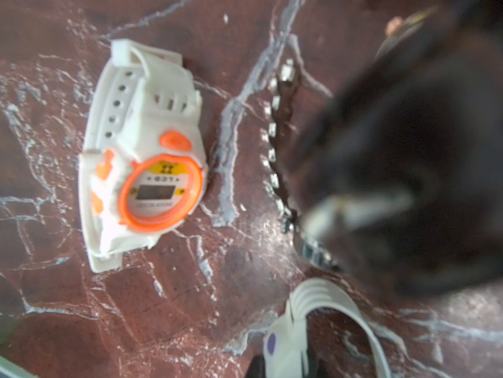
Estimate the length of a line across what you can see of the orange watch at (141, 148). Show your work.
Real span ≈ 6.2 cm
Opposite edges: (137, 42), (145, 248)
Span in pixels = √((145 - 137)² + (248 - 42)²) = 206 px
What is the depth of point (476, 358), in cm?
8.8
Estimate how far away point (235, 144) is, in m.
0.10
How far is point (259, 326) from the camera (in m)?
0.11
